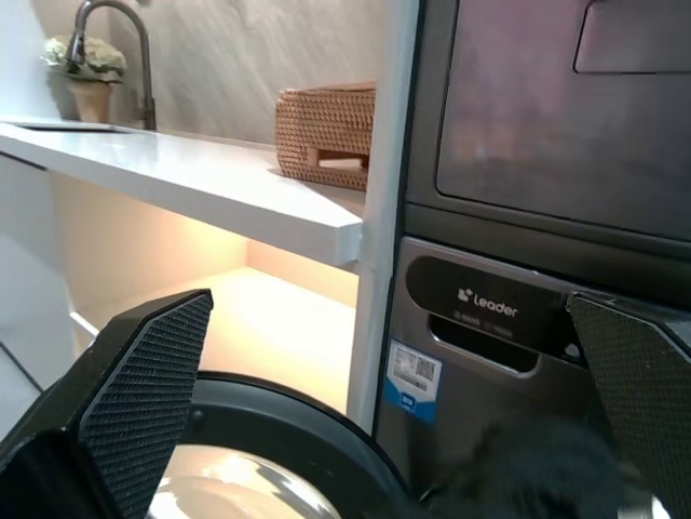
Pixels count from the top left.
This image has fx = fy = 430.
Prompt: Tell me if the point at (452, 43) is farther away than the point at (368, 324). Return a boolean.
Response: false

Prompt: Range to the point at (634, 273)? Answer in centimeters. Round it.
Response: 29 cm

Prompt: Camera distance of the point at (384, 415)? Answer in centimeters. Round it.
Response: 46 cm

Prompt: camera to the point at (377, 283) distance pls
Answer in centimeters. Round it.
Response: 41 cm

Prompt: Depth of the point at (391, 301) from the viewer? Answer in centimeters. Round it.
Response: 42 cm

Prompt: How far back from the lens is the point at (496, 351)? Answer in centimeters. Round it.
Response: 37 cm

